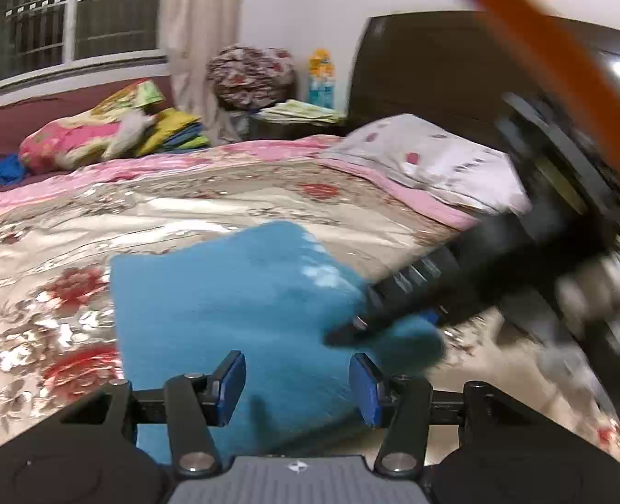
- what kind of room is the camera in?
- a bedroom
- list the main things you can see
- bed, blue cloth, pillow, headboard, pile of clothes, curtain, window, black gripper parts
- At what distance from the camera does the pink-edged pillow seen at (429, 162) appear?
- I'd estimate 0.771 m.
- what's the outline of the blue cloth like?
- It's roughly four-sided with soft, rounded corners.
